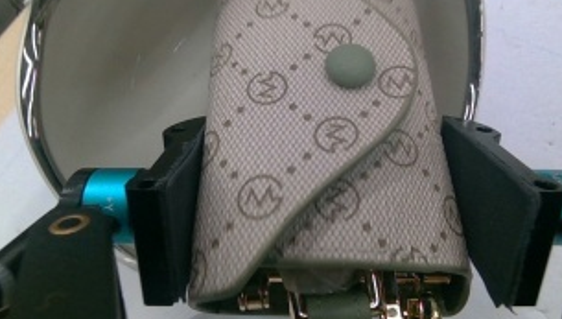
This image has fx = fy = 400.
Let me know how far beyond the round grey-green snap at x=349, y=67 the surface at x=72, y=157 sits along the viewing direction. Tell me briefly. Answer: Just about 2.0 centimetres.
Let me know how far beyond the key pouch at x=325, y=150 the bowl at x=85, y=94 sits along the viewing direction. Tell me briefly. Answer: Just about 2.9 centimetres.
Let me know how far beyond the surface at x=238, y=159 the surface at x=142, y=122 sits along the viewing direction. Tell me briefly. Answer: Just about 4.7 centimetres.
